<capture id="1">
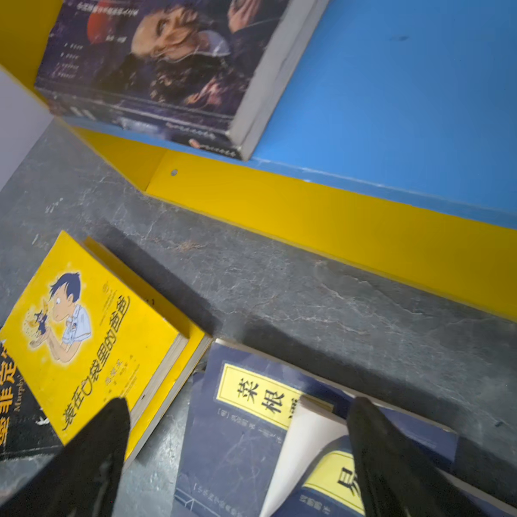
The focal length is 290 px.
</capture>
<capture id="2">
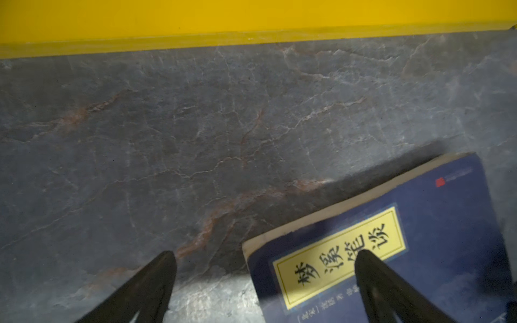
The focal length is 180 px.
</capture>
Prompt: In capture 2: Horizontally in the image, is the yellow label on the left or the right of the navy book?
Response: left

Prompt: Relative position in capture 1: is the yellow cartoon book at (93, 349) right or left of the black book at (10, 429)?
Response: right

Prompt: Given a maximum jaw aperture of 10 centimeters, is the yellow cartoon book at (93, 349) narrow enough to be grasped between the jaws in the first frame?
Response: nope

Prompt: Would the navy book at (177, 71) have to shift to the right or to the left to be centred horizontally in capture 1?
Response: right

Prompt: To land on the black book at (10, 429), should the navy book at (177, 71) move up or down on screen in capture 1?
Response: down

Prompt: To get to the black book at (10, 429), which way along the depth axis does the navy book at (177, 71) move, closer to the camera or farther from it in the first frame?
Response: farther

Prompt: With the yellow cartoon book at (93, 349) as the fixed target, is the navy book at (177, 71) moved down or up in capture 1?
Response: down

